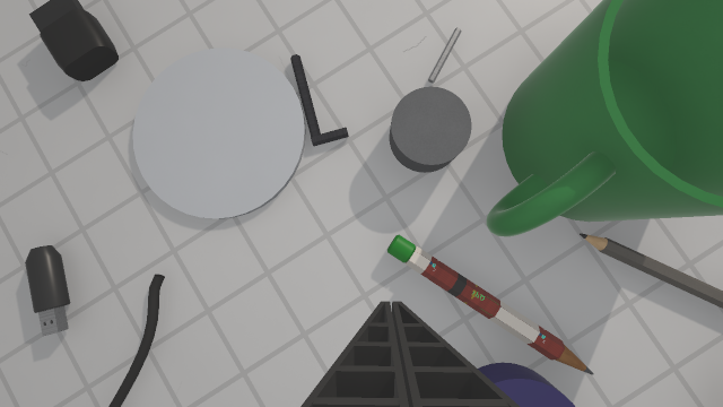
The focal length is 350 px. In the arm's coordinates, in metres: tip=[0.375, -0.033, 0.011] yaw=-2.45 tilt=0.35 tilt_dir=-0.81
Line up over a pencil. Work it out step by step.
Pencil: at (484, 303)
Going straight down, the gripper lands at: (386, 292)
Error right in the picture: about 0.046 m
Error up in the picture: about -0.003 m
Picture right, in the arm's axes = (cos(yaw), sin(yaw)) = (cos(-2.45), sin(-2.45)) = (-0.770, -0.638)
Picture up, in the arm's axes = (-sin(yaw), cos(yaw)) = (0.638, -0.770)
Move = error right * picture right + error up * picture up = 0.046 * (-0.770, -0.638) + (-0.003) * (0.638, -0.770) = (-0.037, -0.027) m
Target = tip + move = (0.375, -0.033) + (-0.037, -0.027) = (0.338, -0.060) m
Length of the move = sqrt((-0.037)^2 + (-0.027)^2) = 0.046 m
Lined up already (within 0.02 m)? 0.046 >= 0.02, so no
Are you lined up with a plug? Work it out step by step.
Plug: at (48, 288)
Going straight down, the gripper lands at: (386, 292)
Error right in the picture: about -0.166 m
Error up in the picture: about 0.003 m
Picture right, in the arm's axes = (cos(yaw), sin(yaw)) = (cos(-2.45), sin(-2.45)) = (-0.770, -0.638)
Picture up, in the arm's axes = (-sin(yaw), cos(yaw)) = (0.638, -0.770)
Move = error right * picture right + error up * picture up = -0.166 * (-0.770, -0.638) + 0.003 * (0.638, -0.770) = (0.130, 0.104) m
Target = tip + move = (0.375, -0.033) + (0.130, 0.104) = (0.505, 0.071) m
Length of the move = sqrt(0.130^2 + 0.104^2) = 0.166 m
Lined up (within 0.02 m)? 0.166 >= 0.02, so no
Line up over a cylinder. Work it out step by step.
Cylinder: at (429, 129)
Going straight down, the gripper lands at: (386, 292)
Error right in the picture: about 0.020 m
Error up in the picture: about 0.079 m
Picture right, in the arm's axes = (cos(yaw), sin(yaw)) = (cos(-2.45), sin(-2.45)) = (-0.770, -0.638)
Picture up, in the arm's axes = (-sin(yaw), cos(yaw)) = (0.638, -0.770)
Move = error right * picture right + error up * picture up = 0.020 * (-0.770, -0.638) + 0.079 * (0.638, -0.770) = (0.035, -0.074) m
Target = tip + move = (0.375, -0.033) + (0.035, -0.074) = (0.410, -0.107) m
Length of the move = sqrt(0.035^2 + (-0.074)^2) = 0.082 m
Lined up already (within 0.02 m)? 0.082 >= 0.02, so no
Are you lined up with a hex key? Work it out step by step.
Hex key: at (310, 107)
Going straight down, the gripper lands at: (386, 292)
Error right in the picture: about -0.039 m
Error up in the picture: about 0.095 m
Picture right, in the arm's axes = (cos(yaw), sin(yaw)) = (cos(-2.45), sin(-2.45)) = (-0.770, -0.638)
Picture up, in the arm's axes = (-sin(yaw), cos(yaw)) = (0.638, -0.770)
Move = error right * picture right + error up * picture up = -0.039 * (-0.770, -0.638) + 0.095 * (0.638, -0.770) = (0.091, -0.048) m
Target = tip + move = (0.375, -0.033) + (0.091, -0.048) = (0.466, -0.081) m
Length of the move = sqrt(0.091^2 + (-0.048)^2) = 0.103 m
Lined up (within 0.02 m)? 0.103 >= 0.02, so no
